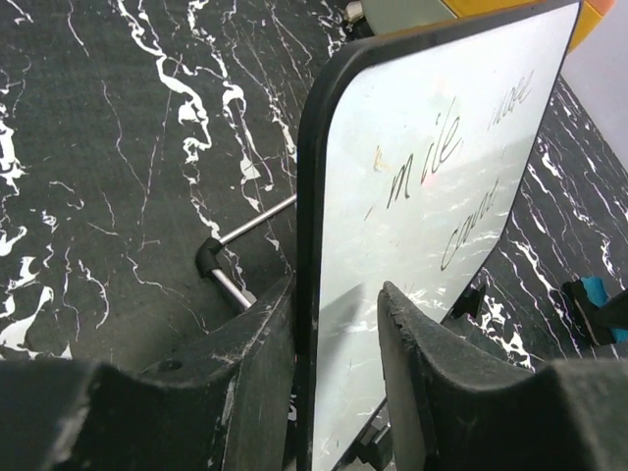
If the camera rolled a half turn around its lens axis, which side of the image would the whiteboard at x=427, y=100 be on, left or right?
left
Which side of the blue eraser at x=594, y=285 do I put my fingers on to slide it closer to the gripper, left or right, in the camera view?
right
